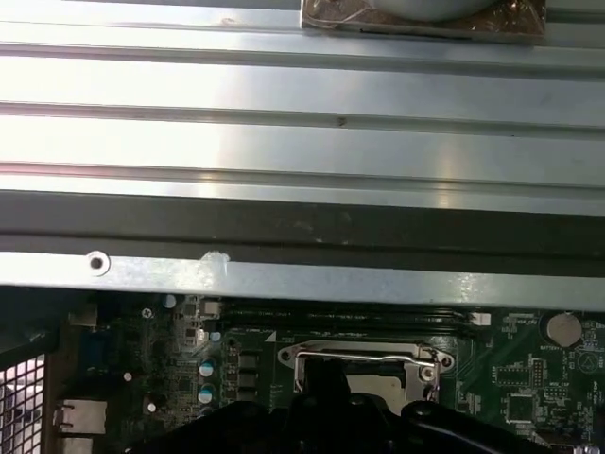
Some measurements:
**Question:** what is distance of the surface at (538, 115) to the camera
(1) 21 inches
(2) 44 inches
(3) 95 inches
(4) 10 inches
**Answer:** (4) 10 inches

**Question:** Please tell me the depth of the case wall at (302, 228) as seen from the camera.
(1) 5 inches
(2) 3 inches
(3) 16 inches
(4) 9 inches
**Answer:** (2) 3 inches

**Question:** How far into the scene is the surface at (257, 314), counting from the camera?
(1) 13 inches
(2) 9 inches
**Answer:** (2) 9 inches

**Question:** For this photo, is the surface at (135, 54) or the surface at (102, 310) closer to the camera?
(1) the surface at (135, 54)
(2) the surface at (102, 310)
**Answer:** (2) the surface at (102, 310)

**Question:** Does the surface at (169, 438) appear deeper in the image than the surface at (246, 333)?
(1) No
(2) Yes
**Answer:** (1) No

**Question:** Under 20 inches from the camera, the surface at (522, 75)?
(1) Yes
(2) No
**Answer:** (1) Yes

